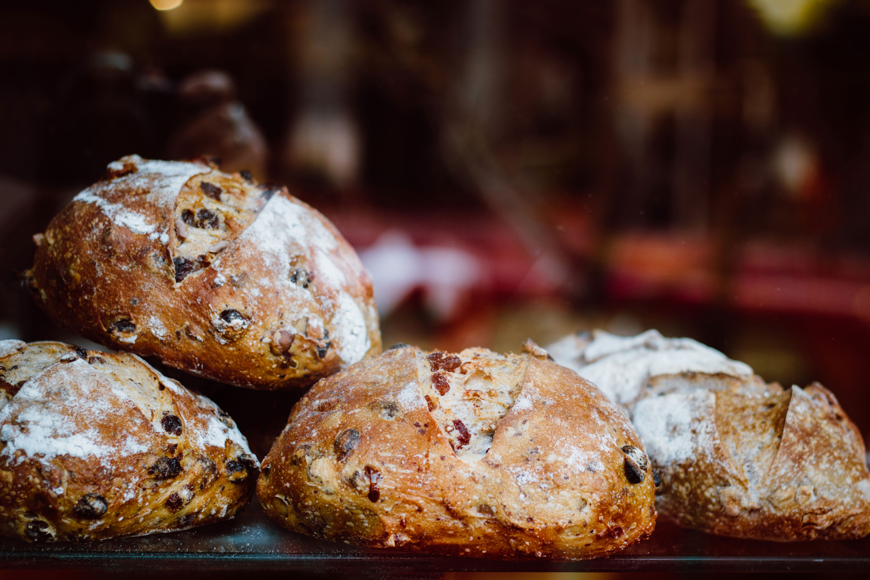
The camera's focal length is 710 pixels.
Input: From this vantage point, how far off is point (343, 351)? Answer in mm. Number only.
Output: 355
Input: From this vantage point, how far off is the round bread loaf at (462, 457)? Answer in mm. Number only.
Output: 297
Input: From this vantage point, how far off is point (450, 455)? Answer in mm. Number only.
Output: 294
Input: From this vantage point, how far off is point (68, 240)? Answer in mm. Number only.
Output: 331
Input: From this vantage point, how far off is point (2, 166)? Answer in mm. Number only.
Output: 440
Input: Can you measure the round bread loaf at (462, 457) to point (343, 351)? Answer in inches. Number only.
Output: 3.6
